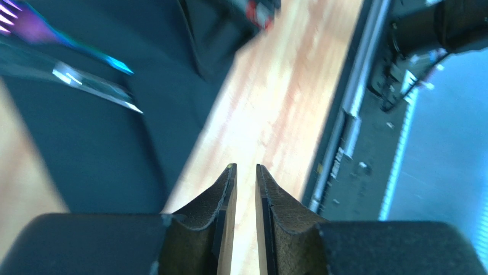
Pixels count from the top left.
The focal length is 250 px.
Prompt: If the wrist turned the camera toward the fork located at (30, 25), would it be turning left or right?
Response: left

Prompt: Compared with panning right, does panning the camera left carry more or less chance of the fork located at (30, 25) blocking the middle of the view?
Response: more

